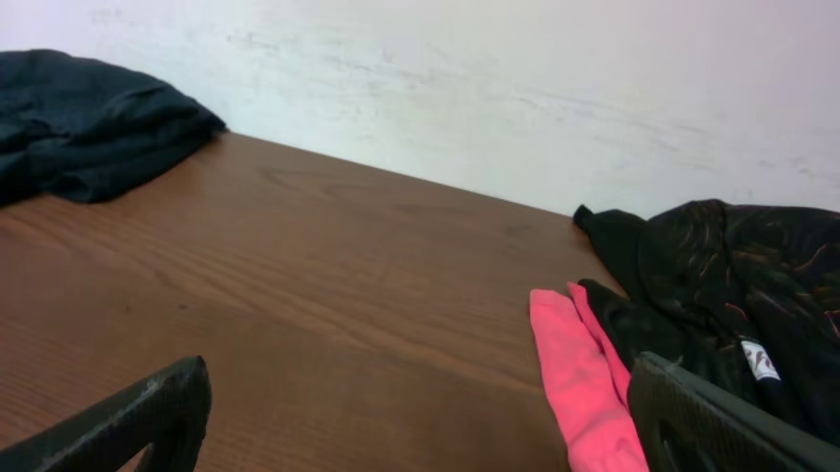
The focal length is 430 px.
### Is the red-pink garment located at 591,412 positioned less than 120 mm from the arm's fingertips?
No.

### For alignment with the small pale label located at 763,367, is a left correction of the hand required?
No.

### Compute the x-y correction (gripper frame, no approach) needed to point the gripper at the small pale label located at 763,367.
261 mm right; 153 mm down.

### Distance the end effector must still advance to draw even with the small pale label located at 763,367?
Approximately 178 mm.

